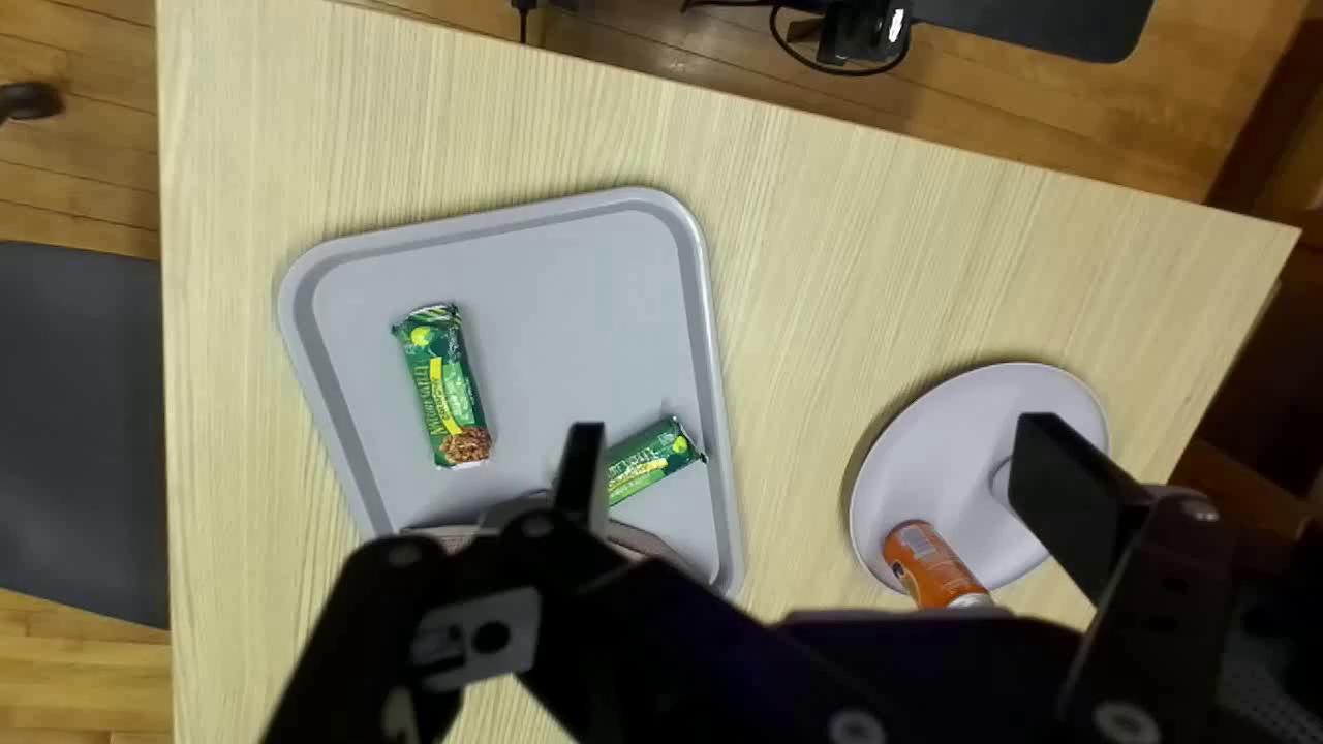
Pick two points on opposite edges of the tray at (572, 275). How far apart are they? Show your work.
Physical size ≈ 30.4 cm
Edge pixels: (322, 437), (721, 386)
Size in the image = √((721 - 322)² + (437 - 386)²) = 402 px
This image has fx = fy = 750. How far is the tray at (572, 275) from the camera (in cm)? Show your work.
Distance from the camera = focal length × physical size / size in the image = 750 × 30.4 / 402 = 56.7 cm
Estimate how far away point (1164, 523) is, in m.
0.107
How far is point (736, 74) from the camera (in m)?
1.281
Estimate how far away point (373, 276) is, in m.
0.531
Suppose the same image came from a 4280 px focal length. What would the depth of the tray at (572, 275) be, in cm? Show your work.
Distance from the camera = focal length × physical size / size in the image = 4280 × 30.4 / 402 = 323.7 cm
